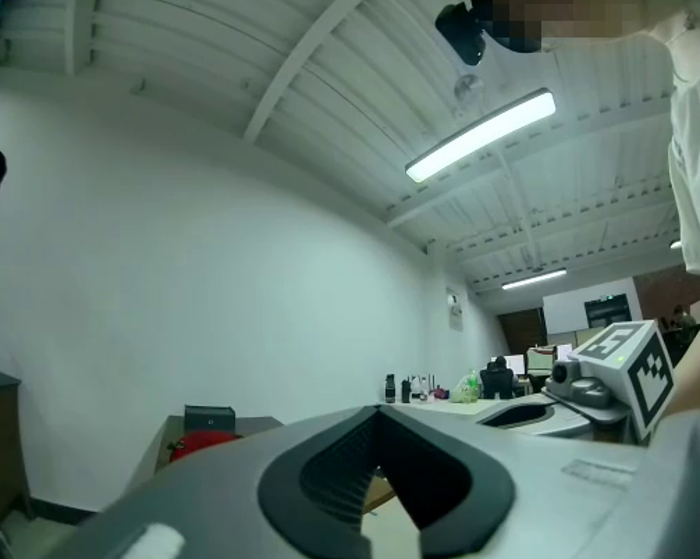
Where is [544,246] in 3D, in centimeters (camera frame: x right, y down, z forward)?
(338.0, -69.1, 284.2)

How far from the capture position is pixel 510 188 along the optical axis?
1971mm

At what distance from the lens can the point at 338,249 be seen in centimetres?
191.8

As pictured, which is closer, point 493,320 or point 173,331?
point 173,331

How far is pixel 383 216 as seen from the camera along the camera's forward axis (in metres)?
2.58

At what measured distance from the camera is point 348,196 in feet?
7.35

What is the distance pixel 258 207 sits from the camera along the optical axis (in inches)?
59.35

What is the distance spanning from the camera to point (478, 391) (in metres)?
1.42

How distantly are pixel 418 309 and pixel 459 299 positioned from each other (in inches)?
39.72

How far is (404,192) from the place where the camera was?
2277 mm

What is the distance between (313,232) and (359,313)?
2.656 ft

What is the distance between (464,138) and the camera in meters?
1.18

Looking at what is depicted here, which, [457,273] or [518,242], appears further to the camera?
[457,273]

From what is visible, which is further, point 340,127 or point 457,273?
point 457,273

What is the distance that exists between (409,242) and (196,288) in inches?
99.10

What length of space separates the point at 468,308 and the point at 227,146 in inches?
152.98

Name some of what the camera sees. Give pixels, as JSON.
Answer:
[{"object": "backpack", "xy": [205, 444]}]

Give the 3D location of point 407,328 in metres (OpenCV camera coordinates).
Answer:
(0.648, 0.557, 2.276)
